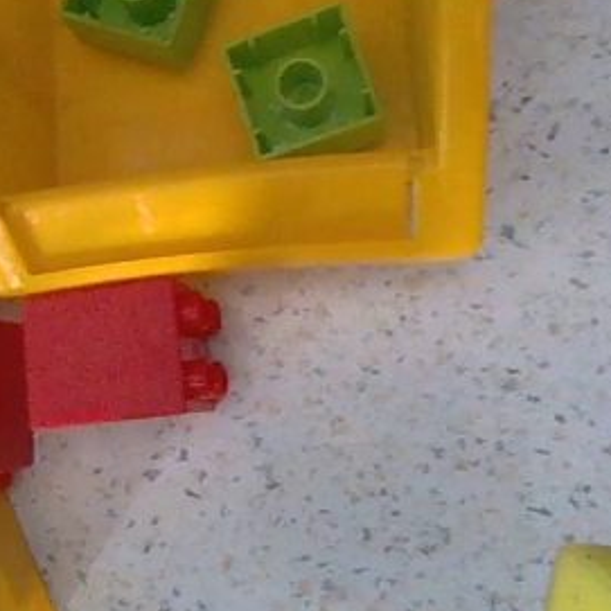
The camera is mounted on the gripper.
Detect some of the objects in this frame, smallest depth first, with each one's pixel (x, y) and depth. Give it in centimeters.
1. red toy brick: [125, 350]; 20.5 cm
2. green toy brick: [305, 86]; 22.2 cm

